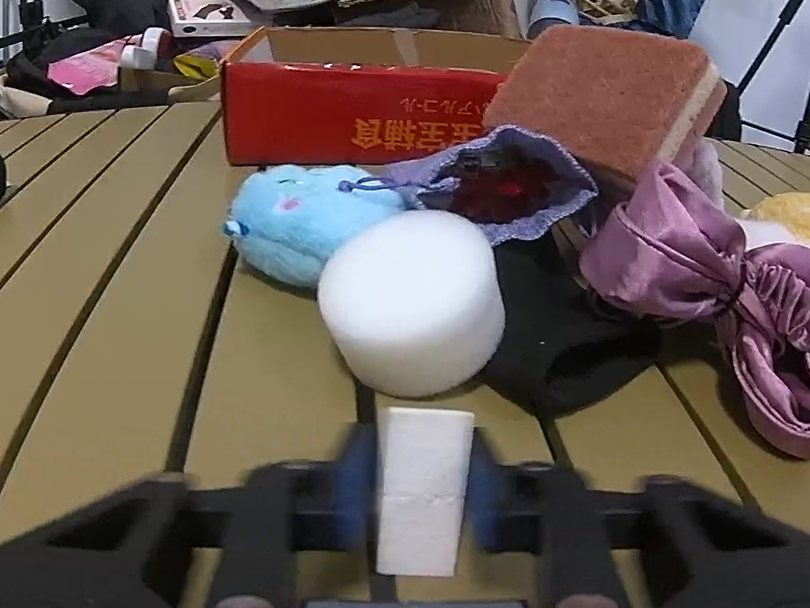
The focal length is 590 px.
Which horizontal direction does the plush toy at (297, 221) take toward the sponge at (612, 99) in this image, right or left?
Answer:
right
To reach where the white block at (423, 497) sits, must the box at (360, 115) move closer to the camera or farther from the camera?
Answer:
closer
In this image, would the box at (360, 115) be right or left of the sponge at (612, 99)?
Answer:
left
Assuming the foam cylinder at (412, 304) stays put, should the box at (360, 115) be carried down or up in the picture to reach it?
Answer:
down
Is the foam cylinder at (412, 304) narrow enough for the robot's fingers, which open to 3.7 centimeters? (Y/N)
Answer:
N
The white block at (423, 497) is staying where it is; to get the sponge at (612, 99) there, must it go farther from the camera or closer to it?
Answer:
closer
Is the foam cylinder at (412, 304) down or up from the sponge at (612, 99), going by the image?
Answer:
down
i need to know: does the plush toy at (297, 221) go farther from the camera or closer to the camera when it's moved to the white block at (423, 497)?
Answer:
closer
